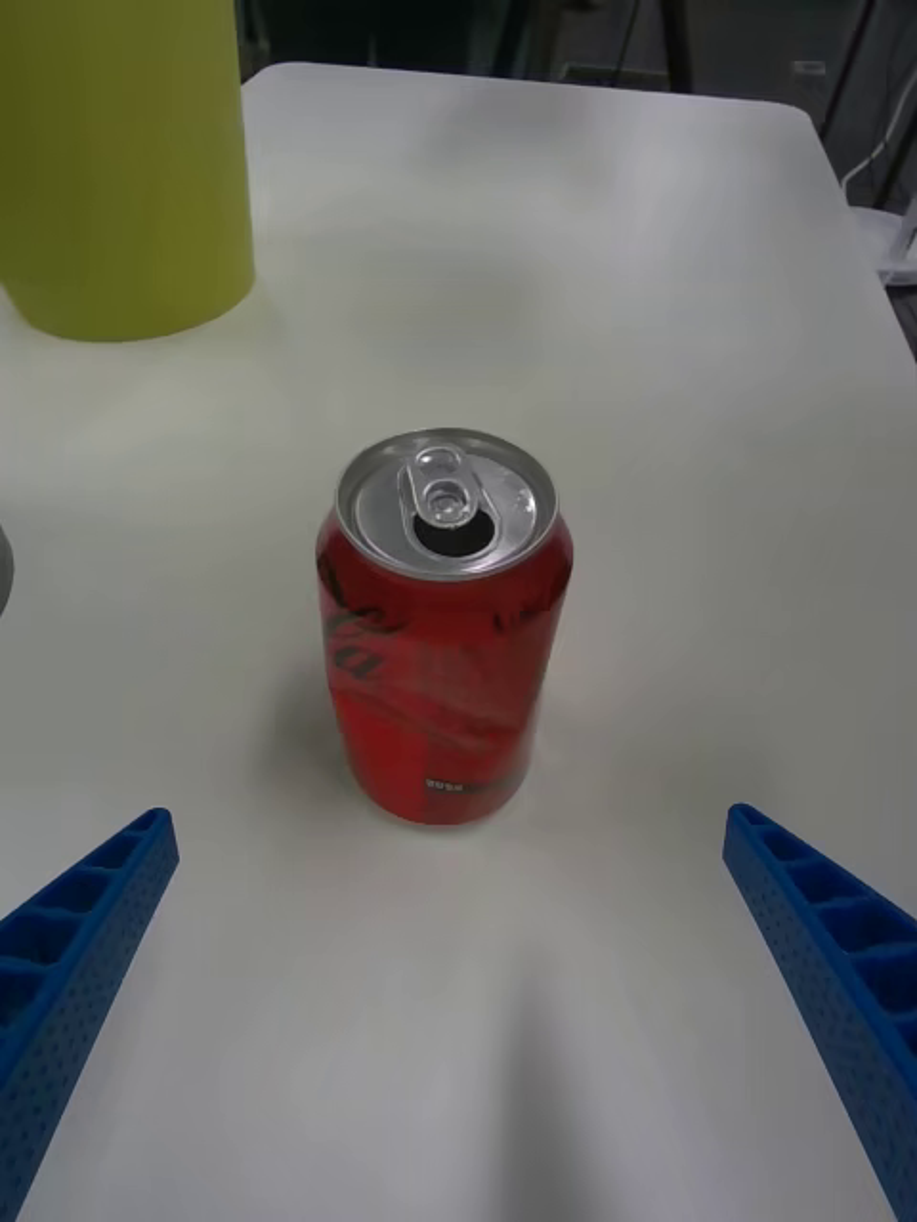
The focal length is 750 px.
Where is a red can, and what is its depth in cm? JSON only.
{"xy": [440, 592], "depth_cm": 17.1}
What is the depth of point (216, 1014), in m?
0.22
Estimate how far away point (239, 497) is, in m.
0.37
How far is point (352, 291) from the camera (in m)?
0.51
